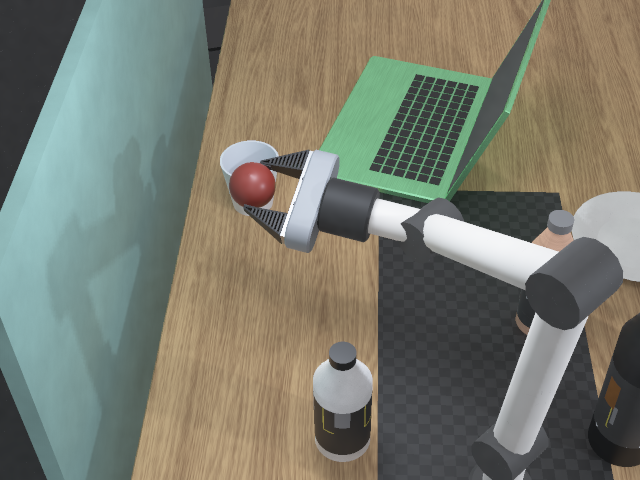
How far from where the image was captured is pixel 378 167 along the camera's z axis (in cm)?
148.1

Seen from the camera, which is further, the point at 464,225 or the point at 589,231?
the point at 589,231

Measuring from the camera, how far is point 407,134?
1.536 meters

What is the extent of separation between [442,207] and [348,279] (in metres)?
0.266

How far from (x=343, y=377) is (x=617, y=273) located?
0.355m

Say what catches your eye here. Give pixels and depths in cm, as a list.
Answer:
- ball [252,185]: 113.0 cm
- bottle [342,404]: 104.9 cm

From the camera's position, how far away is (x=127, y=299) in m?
1.349

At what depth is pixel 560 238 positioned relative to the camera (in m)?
1.147

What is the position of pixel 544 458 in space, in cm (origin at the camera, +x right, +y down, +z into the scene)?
(26.5, 25.8, 113.0)

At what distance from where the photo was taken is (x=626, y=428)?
1.069 metres

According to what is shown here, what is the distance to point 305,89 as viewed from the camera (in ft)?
5.403

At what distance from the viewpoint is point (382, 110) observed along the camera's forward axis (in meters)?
1.582

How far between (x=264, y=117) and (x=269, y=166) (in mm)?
448

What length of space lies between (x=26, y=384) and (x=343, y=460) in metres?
0.385

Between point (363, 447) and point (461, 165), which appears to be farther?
point (461, 165)

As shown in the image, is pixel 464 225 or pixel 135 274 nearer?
pixel 464 225

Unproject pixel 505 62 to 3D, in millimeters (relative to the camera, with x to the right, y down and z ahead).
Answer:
(302, -289, 1556)

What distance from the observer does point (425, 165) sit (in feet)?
4.867
